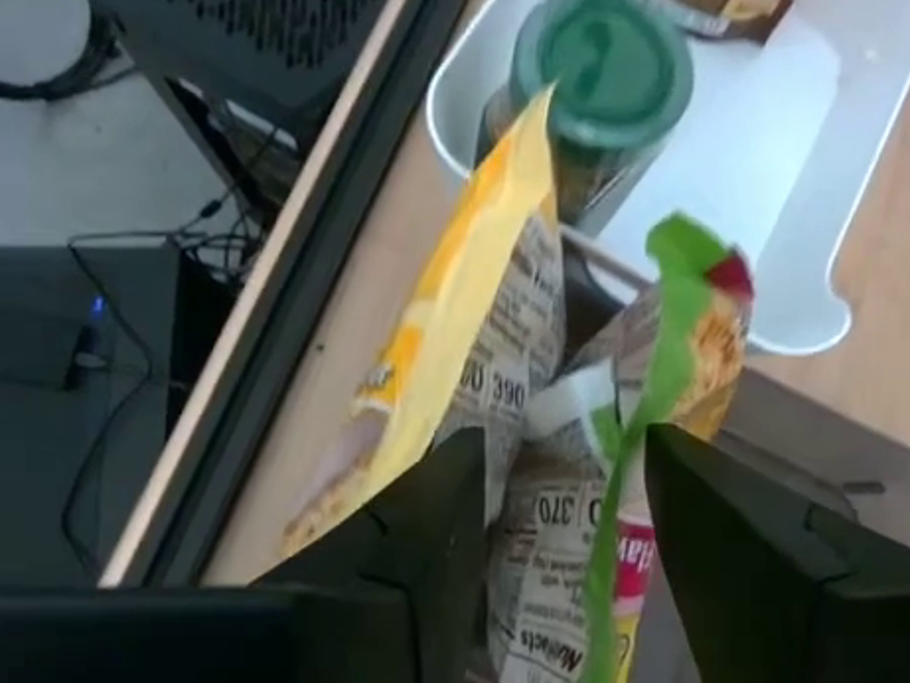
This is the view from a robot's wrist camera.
Is the target, the white tray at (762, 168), left or right of where the fingers are? -> The white tray? right.
Please tell me if, in the camera image, the end effector must shift up or down to be aimed at the white tray. -> Up, in the image.
Given the gripper's current pointing direction, how far ahead of the fingertips is the white tray? [inches] Round it. -> 7 inches more.
Determine whether the noodle packet at (472, 354) is within 0.4 inches of the end-effector fingertips. Answer yes or no. -> No.
